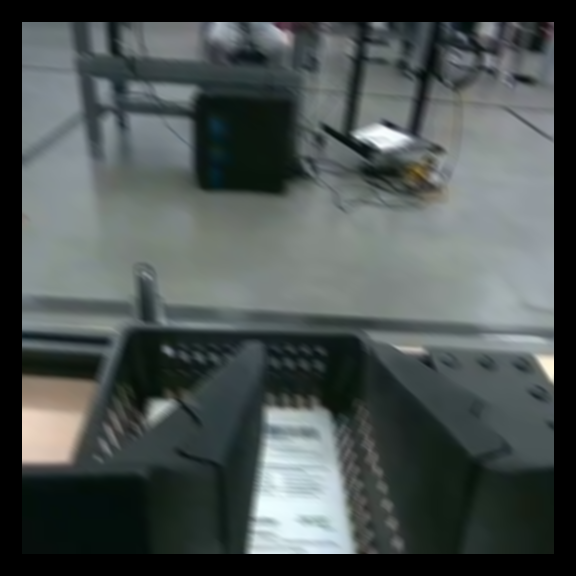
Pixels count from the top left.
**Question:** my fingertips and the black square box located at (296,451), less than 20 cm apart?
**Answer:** yes

